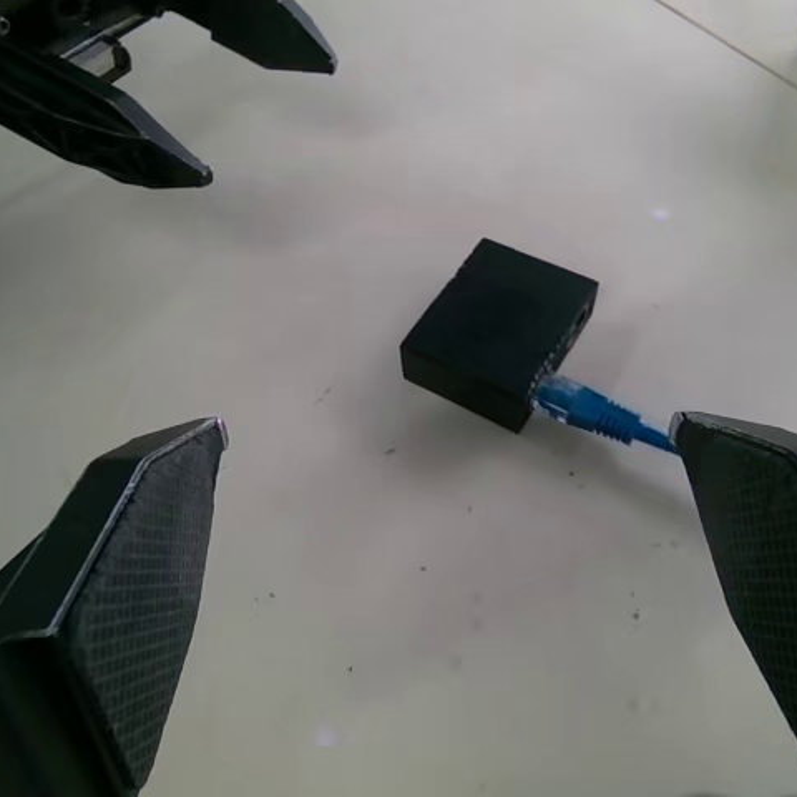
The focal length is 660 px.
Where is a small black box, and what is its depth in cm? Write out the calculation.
Position in the image: (510, 316)
Opposite edges: (452, 401), (539, 259)
Apparent size = sqrt((539 - 452)^2 + (401 - 259)^2) = 167 px
Actual size: about 5.4 cm
Depth = focal length * actual size / apparent size = 660 * 5.4 / 167 = 21.3 cm
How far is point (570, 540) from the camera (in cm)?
18.1
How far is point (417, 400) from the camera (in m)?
0.210
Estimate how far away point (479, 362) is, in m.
0.192
